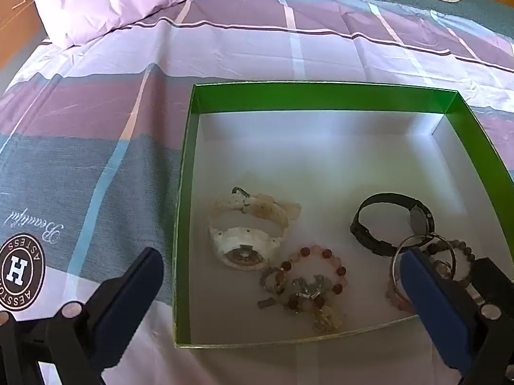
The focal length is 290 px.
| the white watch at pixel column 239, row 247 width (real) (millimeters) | 57 |
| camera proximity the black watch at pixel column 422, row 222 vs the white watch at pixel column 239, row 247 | white watch |
